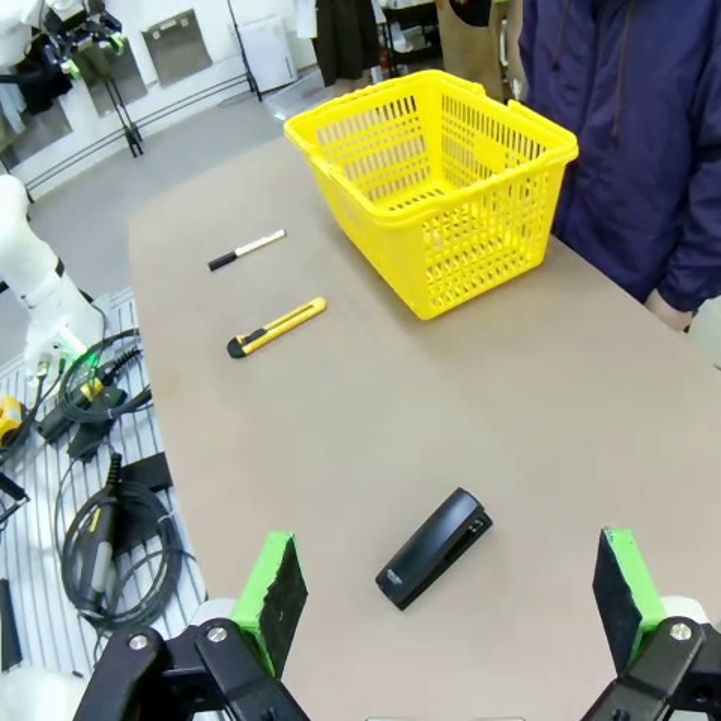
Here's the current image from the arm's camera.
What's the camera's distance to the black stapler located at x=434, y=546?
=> Roughly 45 cm.
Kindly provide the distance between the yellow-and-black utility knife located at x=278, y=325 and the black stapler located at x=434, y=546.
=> Roughly 38 cm.
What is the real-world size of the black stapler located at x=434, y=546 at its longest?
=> Roughly 11 cm.
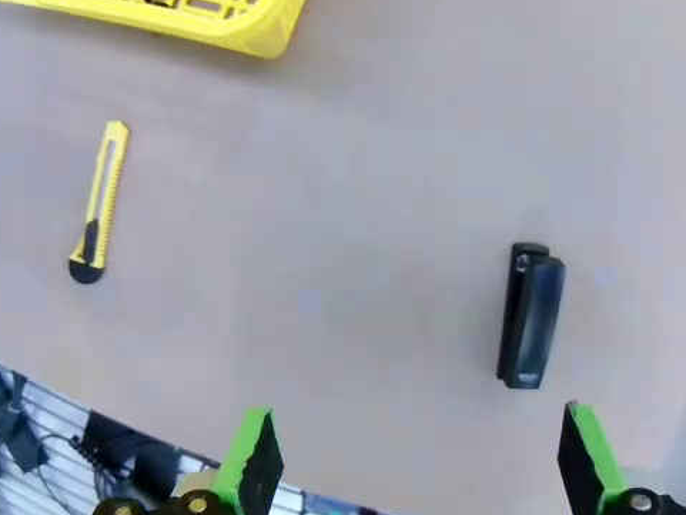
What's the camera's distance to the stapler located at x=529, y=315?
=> Roughly 39 cm.
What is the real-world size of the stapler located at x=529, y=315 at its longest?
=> Roughly 12 cm.
